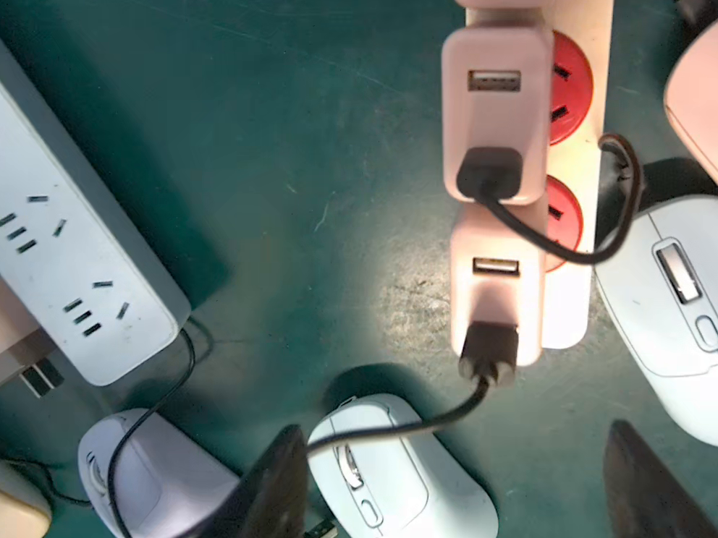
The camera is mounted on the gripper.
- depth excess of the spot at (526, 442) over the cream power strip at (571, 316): 2.5 in.
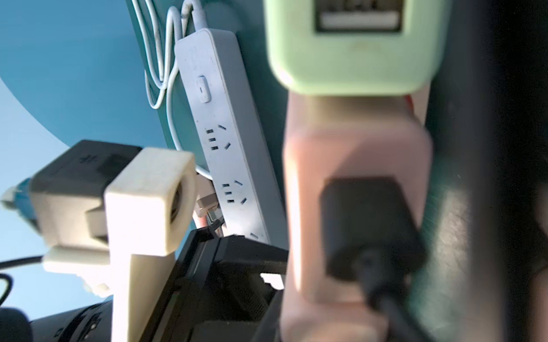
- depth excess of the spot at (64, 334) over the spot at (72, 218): 2.4 in.
